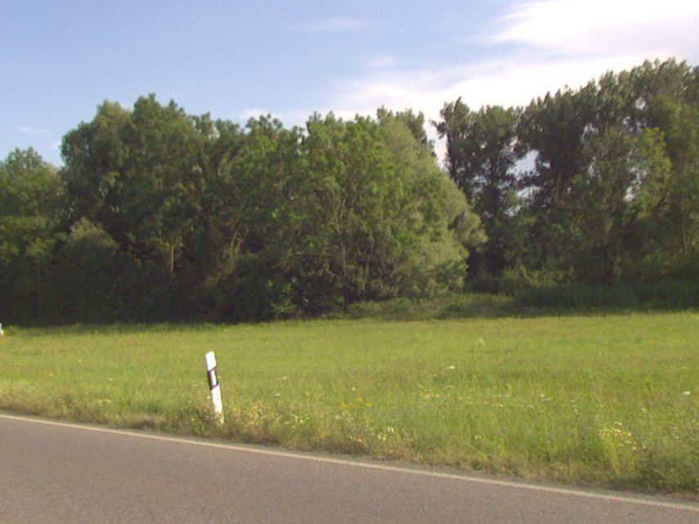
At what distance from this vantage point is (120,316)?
62.7 meters

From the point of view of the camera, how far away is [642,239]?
150 ft

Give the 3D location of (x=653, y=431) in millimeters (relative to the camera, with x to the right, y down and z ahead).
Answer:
(3075, 1681, 8462)

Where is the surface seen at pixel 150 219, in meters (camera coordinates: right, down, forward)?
(-15.03, -3.12, 60.76)

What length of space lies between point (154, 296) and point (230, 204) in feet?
28.7

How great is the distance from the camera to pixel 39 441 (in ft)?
31.0

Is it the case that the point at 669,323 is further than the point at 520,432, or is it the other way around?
the point at 669,323

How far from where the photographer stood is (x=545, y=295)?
4635cm

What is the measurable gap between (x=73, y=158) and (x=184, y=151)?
14.7 metres

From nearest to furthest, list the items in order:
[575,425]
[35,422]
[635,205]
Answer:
1. [575,425]
2. [35,422]
3. [635,205]

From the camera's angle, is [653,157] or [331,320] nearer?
[653,157]

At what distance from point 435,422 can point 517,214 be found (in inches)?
1818

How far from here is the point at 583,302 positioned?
4379 cm

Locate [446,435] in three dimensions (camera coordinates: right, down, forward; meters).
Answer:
(1.02, 1.79, 8.68)

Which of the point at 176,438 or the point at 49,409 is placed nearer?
the point at 176,438

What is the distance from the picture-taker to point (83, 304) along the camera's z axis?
6494cm

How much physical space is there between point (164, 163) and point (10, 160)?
19.1 m

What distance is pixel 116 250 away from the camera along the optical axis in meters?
69.1

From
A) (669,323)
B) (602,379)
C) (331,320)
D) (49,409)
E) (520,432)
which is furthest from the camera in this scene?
(331,320)

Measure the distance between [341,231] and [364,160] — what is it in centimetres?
557

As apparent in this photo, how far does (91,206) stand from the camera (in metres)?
74.1

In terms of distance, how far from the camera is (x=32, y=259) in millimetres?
67750

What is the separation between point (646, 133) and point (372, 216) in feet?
60.8
